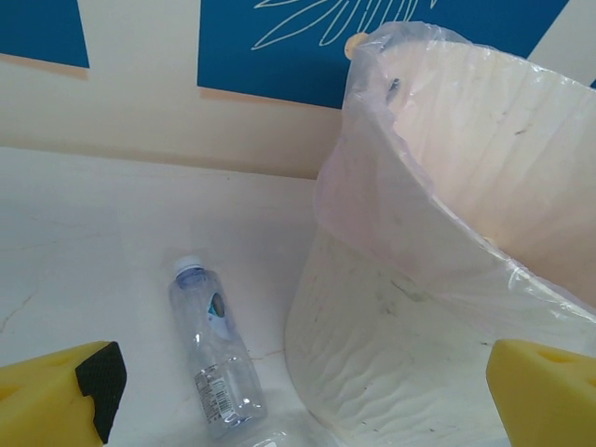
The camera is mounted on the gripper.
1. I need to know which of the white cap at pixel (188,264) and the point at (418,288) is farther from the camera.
The white cap at pixel (188,264).
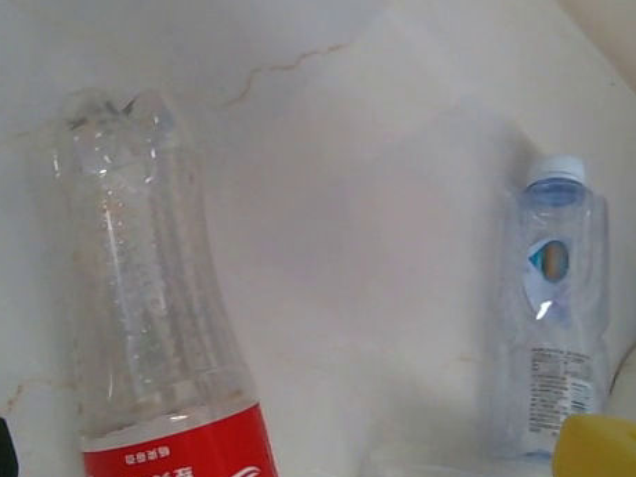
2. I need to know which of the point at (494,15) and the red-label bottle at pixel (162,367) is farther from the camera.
The point at (494,15).
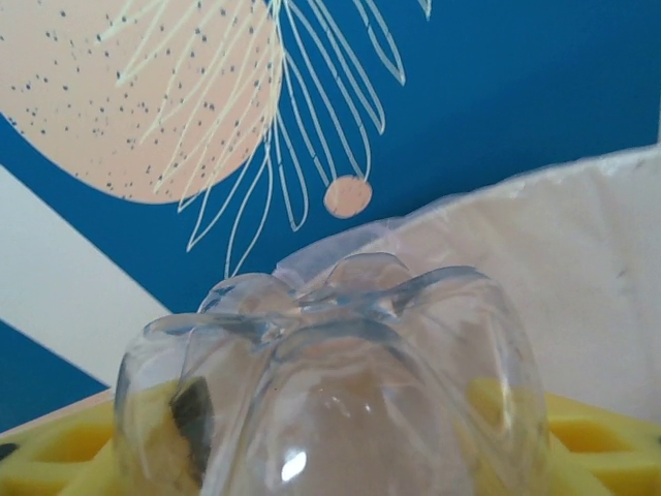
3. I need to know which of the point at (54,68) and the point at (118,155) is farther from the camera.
The point at (118,155).
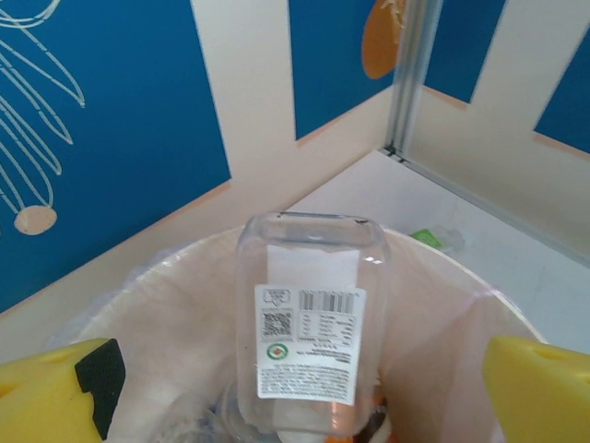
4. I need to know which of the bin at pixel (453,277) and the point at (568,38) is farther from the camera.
The point at (568,38).
